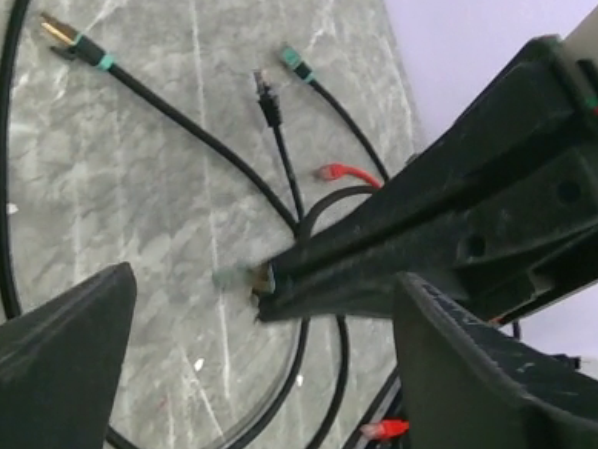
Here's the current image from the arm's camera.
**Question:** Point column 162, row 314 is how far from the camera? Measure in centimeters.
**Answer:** 33.7cm

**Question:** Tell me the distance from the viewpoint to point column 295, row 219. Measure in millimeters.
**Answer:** 472mm

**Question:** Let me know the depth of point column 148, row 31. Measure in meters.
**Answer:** 0.368m

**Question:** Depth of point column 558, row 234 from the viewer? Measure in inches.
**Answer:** 6.8in

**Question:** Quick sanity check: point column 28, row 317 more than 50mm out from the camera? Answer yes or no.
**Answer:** yes

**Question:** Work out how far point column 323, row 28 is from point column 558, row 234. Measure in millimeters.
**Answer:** 456mm

